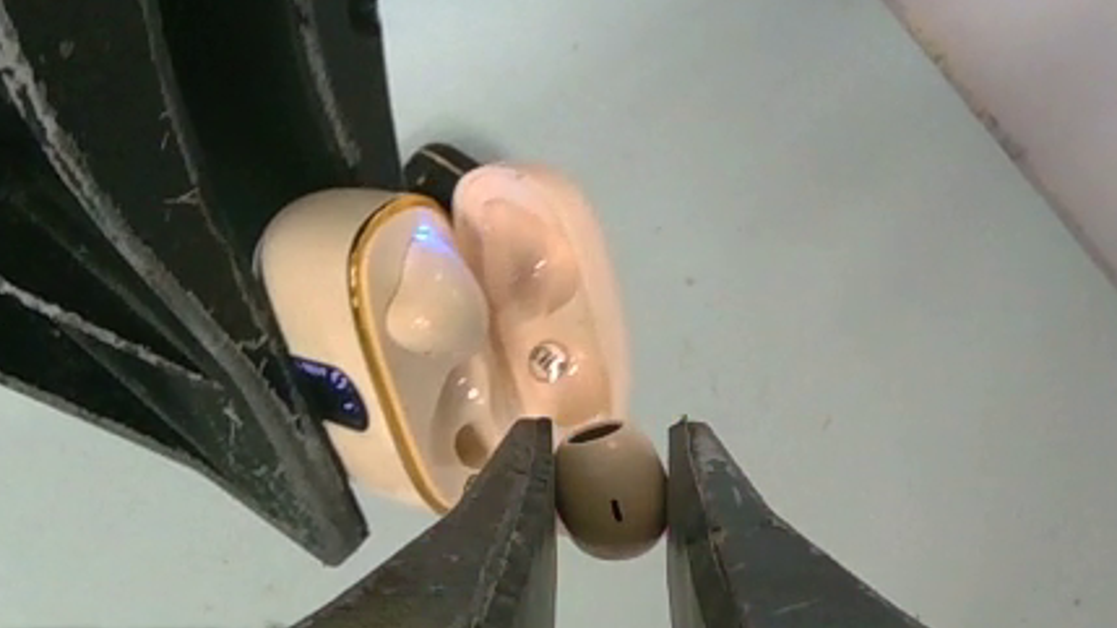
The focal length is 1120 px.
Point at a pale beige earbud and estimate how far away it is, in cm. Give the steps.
Location: (605, 459)
Edge pixels: (610, 423), (610, 558)
Span in the image = 558 - 423 = 135 px
Real span ≈ 1.7 cm
Distance = focal length · real span / span in the image = 1120 · 1.7 / 135 = 14.1 cm
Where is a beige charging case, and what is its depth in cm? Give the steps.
Location: (451, 311)
Edge pixels: (337, 371), (604, 249)
Span in the image = √((604 - 337)² + (371 - 249)²) = 294 px
Real span ≈ 4.4 cm
Distance = focal length · real span / span in the image = 1120 · 4.4 / 294 = 16.8 cm
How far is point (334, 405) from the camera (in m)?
0.168
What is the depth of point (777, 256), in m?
0.623
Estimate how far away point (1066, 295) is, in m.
0.697
